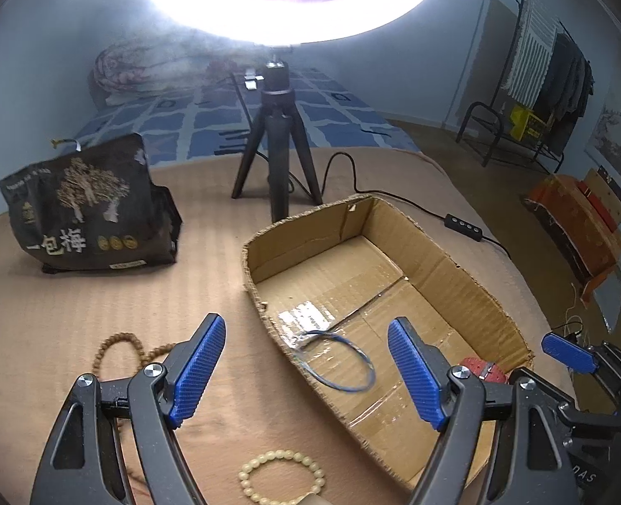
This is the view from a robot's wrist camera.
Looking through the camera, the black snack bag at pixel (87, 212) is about 185 millimeters away.
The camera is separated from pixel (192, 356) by 80 millimeters.
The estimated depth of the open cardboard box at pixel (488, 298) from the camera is 204 millimeters.
